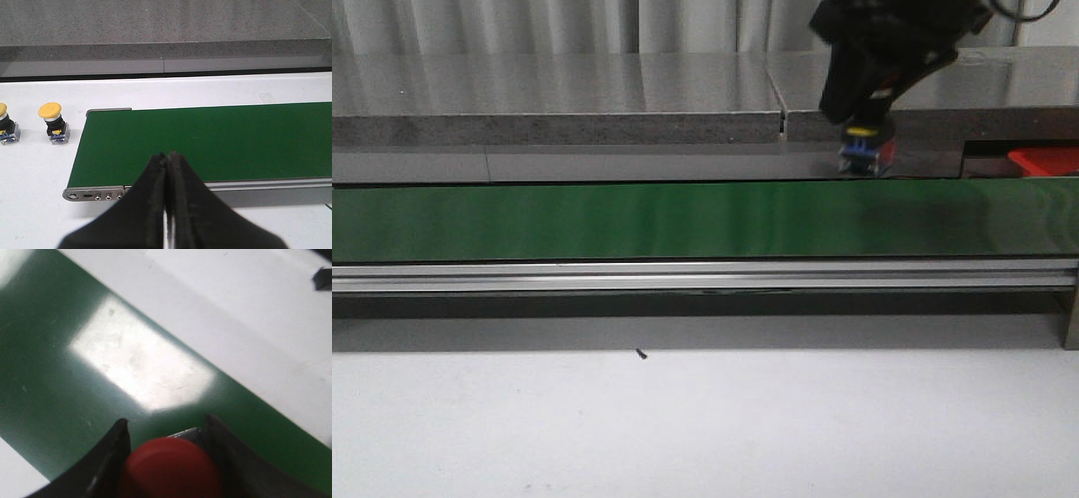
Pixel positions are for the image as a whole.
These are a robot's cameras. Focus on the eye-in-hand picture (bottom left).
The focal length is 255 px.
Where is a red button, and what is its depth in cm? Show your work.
Position in the image: (174, 467)
Edge pixels: (124, 468), (216, 468)
Apparent size = 216 - 124 = 92 px
True size ≈ 3.3 cm
Distance from the camera = focal length × true size / apparent size = 255 × 3.3 / 92 = 9.1 cm
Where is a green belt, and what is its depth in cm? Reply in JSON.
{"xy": [62, 405], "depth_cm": 20.5}
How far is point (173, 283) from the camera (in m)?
0.30
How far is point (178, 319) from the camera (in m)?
0.29
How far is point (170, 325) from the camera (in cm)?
28.9
